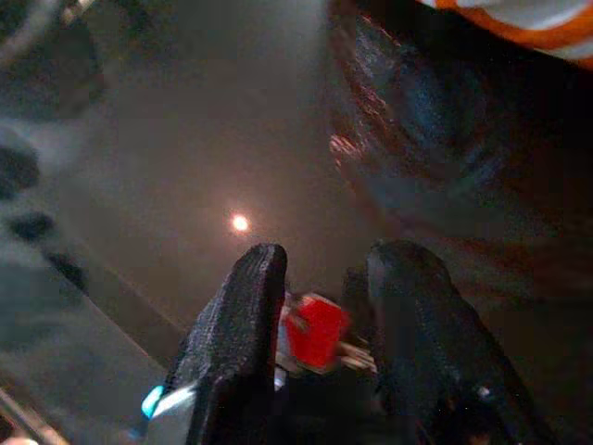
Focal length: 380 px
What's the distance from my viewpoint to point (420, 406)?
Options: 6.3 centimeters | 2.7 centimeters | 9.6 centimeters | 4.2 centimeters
6.3 centimeters
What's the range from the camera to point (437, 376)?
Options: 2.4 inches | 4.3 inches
2.4 inches
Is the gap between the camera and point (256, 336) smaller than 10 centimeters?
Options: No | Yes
Yes
